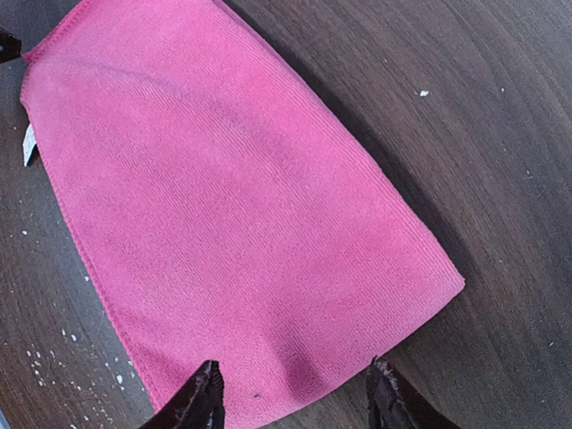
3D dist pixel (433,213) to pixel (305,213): 2.5 inches
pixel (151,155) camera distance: 5.3 inches
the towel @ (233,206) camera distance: 5.0 inches
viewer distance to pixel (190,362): 4.7 inches
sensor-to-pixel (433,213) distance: 5.2 inches
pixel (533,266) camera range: 4.8 inches
